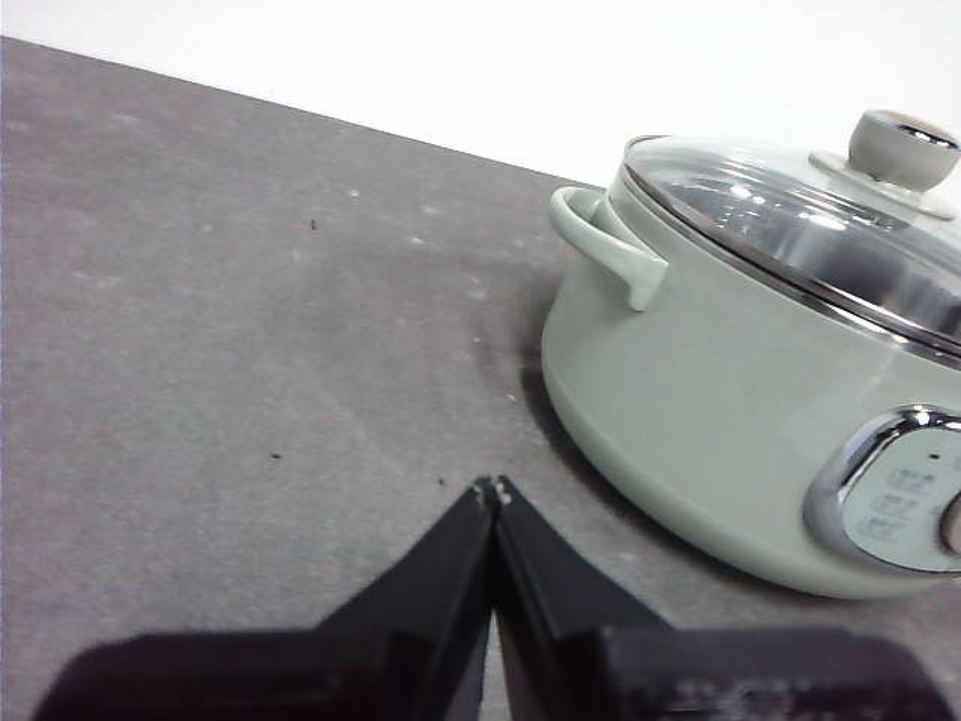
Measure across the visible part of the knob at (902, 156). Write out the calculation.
Real size ≈ 2.8 cm
Opposite edges: (894, 182), (914, 119)
Size in the image = √((914 − 894)² + (182 − 119)²) = 66 px
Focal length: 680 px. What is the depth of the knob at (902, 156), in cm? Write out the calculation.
Depth = focal length × real size / size in the image = 680 × 2.8 / 66 = 28.8 cm
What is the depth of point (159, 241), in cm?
41.2
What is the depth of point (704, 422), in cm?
27.7
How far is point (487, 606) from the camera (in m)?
0.12
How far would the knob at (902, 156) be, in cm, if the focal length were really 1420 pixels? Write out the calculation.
Depth = focal length × real size / size in the image = 1420 × 2.8 / 66 = 60.2 cm
